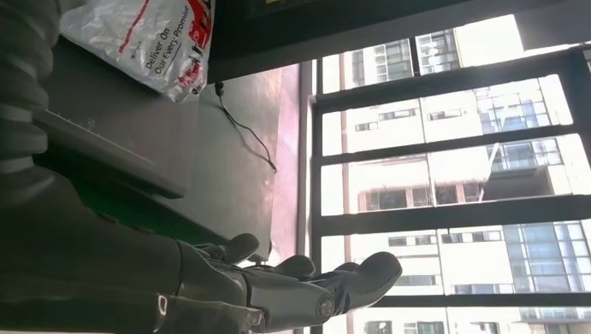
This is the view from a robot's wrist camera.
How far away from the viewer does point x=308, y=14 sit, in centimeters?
It's about 40.0 cm away.
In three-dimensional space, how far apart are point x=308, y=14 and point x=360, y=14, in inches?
Around 2.3 in.
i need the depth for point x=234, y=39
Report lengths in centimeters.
About 42.9 cm.
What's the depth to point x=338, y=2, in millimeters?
Approximately 390 mm.
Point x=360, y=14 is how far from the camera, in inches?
Approximately 14.8 in.
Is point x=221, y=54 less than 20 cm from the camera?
no
